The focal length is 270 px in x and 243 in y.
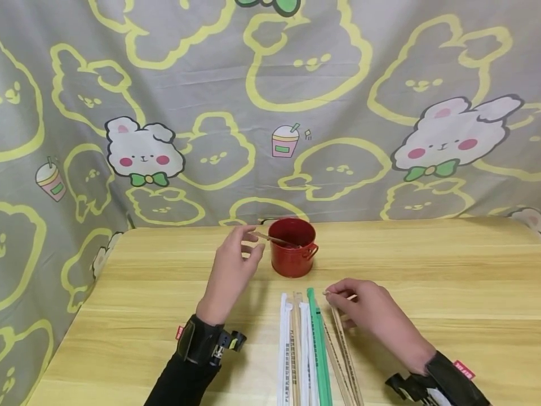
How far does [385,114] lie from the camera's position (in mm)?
521

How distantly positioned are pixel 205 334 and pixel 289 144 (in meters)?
0.408

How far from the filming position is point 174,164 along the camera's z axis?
567 mm

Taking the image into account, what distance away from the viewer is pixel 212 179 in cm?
60.5

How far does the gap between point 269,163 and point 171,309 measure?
0.409 metres

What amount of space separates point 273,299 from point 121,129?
19.64 inches

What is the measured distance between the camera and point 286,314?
518 millimetres

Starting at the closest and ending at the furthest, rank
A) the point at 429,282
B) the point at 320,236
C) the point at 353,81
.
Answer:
the point at 353,81 → the point at 429,282 → the point at 320,236

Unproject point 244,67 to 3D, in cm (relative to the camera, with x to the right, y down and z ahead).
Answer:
(-4.6, -26.6, 46.5)

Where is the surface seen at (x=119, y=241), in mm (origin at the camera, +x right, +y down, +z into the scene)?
(-417, 118, 688)

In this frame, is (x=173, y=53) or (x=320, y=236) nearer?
(x=173, y=53)

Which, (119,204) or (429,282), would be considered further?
(119,204)

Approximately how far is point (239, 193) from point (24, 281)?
461mm

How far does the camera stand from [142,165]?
57.5 centimetres

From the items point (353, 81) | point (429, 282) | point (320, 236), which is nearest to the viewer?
point (353, 81)

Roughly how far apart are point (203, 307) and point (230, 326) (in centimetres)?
16.8

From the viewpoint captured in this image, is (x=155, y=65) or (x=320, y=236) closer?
(x=155, y=65)

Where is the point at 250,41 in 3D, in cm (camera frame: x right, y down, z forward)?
(-3.3, -29.0, 42.8)

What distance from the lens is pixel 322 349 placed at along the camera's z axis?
0.473 m

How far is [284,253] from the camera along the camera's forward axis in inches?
21.56

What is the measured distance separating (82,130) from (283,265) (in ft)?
1.790

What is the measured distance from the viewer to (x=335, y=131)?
534 mm

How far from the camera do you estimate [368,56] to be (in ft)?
1.450
